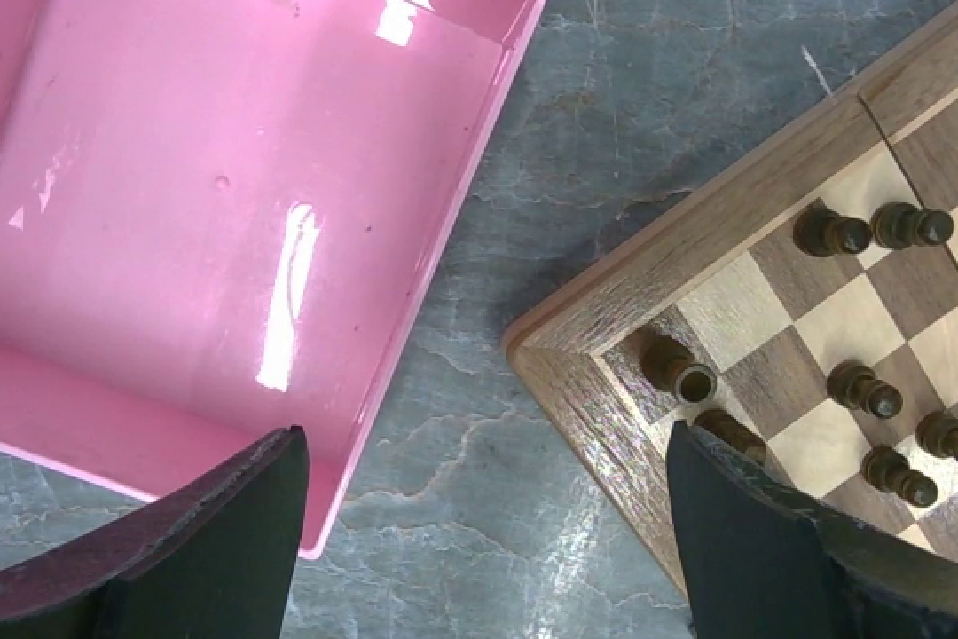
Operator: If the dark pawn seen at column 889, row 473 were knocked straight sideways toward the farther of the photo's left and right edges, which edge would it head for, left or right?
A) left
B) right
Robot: A)
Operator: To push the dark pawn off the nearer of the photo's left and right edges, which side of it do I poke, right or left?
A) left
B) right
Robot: A)
